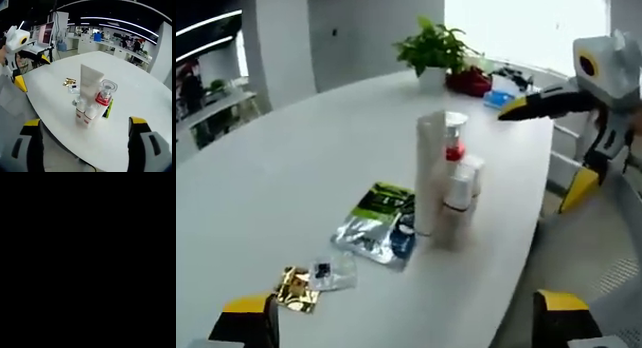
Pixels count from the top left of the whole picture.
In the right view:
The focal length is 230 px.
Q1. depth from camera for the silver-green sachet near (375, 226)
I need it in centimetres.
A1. 33

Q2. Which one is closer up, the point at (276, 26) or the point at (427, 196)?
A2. point at (427, 196)

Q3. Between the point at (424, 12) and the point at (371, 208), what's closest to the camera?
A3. point at (371, 208)

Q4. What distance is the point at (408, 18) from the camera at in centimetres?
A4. 207

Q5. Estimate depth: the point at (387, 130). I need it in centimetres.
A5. 63

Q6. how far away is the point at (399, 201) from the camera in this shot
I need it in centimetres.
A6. 37

